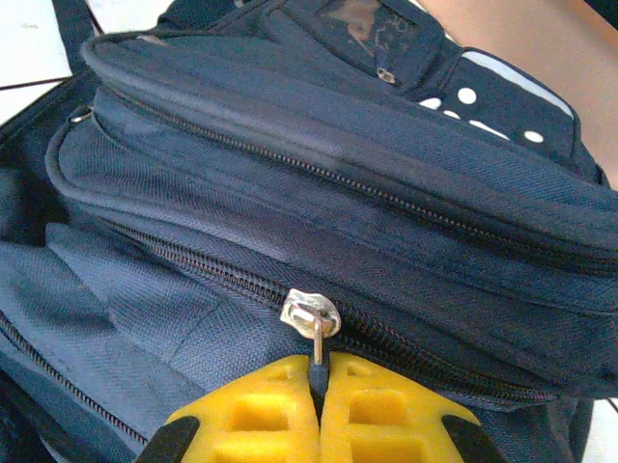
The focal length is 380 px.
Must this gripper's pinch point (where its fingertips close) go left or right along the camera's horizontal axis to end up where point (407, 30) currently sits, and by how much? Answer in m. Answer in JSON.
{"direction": "right", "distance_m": 0.088}

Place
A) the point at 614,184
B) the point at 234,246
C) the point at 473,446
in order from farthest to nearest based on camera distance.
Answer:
the point at 614,184, the point at 234,246, the point at 473,446

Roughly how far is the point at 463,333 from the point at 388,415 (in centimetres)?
5.1

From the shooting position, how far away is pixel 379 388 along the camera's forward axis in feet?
0.24

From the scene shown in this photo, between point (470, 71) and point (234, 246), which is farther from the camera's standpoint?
point (470, 71)

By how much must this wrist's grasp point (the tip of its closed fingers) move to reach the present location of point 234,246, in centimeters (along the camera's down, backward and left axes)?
(-3.1, -1.9, 2.4)

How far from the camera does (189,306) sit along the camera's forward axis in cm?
11.6

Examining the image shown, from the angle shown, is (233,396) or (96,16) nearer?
(233,396)

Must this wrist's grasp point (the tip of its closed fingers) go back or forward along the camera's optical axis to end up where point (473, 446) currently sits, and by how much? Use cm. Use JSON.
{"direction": "back", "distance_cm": 3.9}

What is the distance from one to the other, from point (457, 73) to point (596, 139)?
0.20 m

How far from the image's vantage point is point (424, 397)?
0.07 m

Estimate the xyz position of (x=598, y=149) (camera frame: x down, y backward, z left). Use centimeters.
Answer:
(-9.3, -40.8, -31.3)

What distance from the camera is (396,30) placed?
1.104 ft

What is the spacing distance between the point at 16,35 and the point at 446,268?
1.170ft

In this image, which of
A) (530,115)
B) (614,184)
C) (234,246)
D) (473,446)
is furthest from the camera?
(614,184)

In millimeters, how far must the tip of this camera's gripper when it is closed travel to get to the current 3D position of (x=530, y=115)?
313

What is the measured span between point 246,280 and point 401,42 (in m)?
0.30

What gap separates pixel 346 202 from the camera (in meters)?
0.12

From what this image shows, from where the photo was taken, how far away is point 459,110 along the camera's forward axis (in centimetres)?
29.6

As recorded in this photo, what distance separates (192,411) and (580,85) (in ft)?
1.62

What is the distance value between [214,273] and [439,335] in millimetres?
69

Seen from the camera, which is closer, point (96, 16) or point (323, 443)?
point (323, 443)

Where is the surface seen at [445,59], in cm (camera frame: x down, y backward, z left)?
(-15.7, -33.6, -12.2)

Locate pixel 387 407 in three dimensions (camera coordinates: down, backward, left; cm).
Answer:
(3.2, -7.1, -1.5)

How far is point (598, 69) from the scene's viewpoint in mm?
384

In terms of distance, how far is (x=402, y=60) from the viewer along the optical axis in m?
0.31

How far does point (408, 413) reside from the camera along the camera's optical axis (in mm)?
66
